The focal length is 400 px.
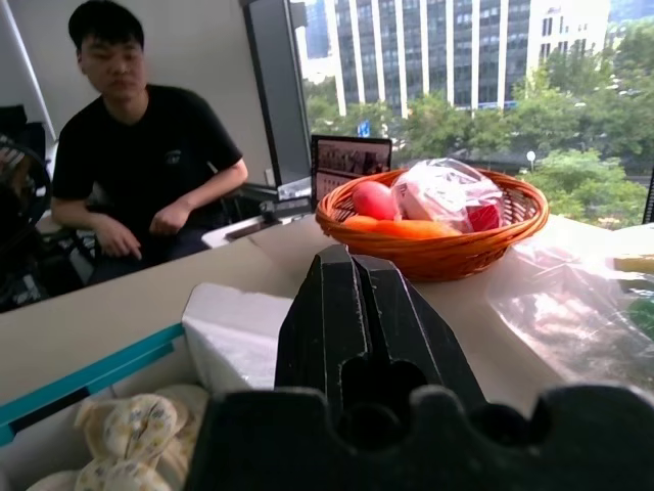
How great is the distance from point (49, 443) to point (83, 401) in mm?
29

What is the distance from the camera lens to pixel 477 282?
440 mm

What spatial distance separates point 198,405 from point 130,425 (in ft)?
0.20

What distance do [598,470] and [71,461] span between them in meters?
0.30

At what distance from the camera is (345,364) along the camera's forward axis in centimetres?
6.3

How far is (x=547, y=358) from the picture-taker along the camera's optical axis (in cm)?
31.8

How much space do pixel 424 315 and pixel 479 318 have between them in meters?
0.34

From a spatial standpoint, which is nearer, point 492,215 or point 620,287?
point 620,287

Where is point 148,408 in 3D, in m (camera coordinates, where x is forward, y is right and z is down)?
(0.229, -0.099, 0.094)

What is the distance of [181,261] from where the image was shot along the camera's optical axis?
655 mm

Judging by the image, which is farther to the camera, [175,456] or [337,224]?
[337,224]

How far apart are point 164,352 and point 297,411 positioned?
0.836 feet

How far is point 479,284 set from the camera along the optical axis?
0.43 m

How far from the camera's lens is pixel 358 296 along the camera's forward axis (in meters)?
0.07

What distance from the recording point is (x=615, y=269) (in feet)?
1.04

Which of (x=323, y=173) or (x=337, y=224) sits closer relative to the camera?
(x=337, y=224)

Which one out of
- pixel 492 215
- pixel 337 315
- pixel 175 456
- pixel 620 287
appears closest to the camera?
pixel 337 315

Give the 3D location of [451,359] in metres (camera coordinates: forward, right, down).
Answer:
(0.065, 0.021, 0.019)

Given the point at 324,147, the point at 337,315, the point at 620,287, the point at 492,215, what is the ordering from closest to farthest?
1. the point at 337,315
2. the point at 620,287
3. the point at 492,215
4. the point at 324,147

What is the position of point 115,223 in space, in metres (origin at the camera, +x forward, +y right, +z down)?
(1.044, -0.537, -0.056)

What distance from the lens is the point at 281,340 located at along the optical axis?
2.76 inches

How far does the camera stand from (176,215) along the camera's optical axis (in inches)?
42.53
